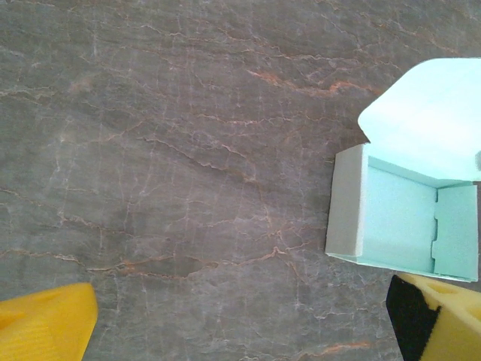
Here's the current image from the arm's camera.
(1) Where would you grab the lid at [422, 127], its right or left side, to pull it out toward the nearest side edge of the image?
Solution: Right
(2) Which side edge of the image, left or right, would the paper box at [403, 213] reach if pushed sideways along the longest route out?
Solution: Left
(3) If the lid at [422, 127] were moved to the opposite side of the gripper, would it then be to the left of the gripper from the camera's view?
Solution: Yes
